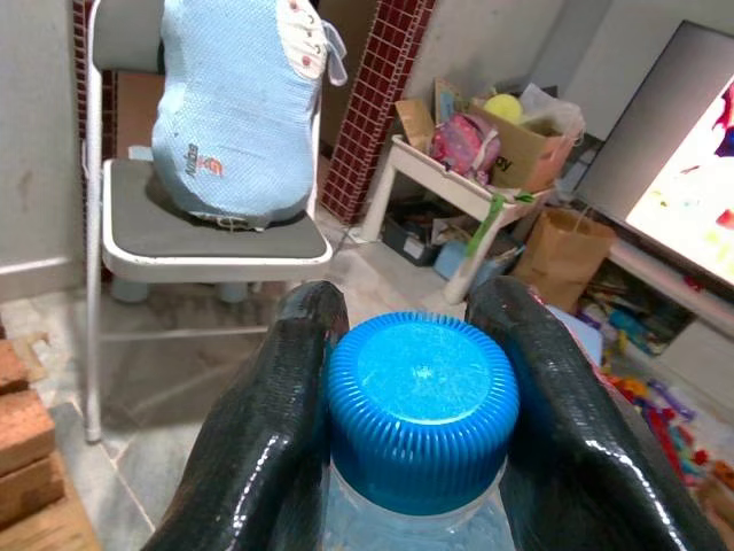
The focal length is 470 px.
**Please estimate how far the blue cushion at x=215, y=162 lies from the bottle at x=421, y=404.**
approximately 32.6 inches

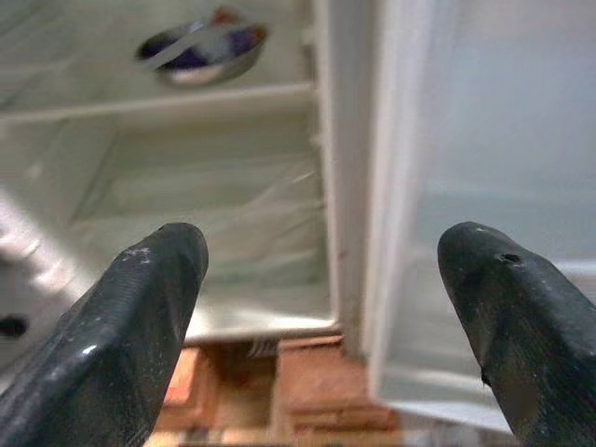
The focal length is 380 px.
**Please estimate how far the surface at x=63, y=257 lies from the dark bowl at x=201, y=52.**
approximately 14.1 inches

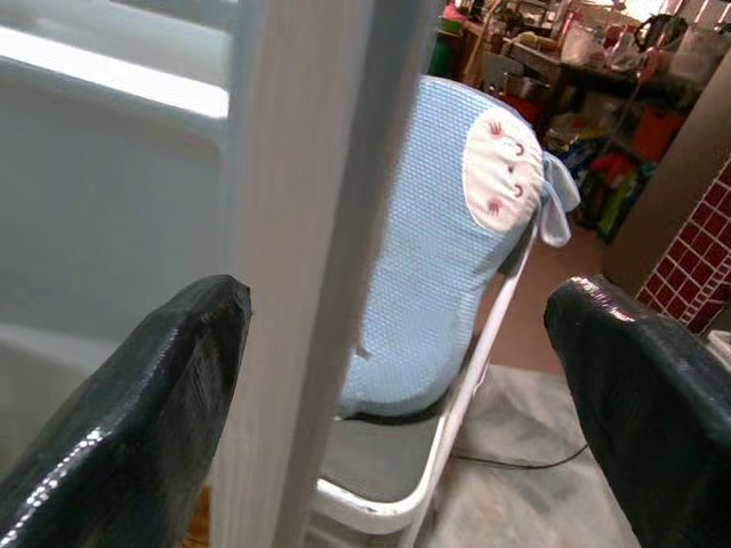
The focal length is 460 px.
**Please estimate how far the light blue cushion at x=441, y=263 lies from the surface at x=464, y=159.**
approximately 5.7 inches

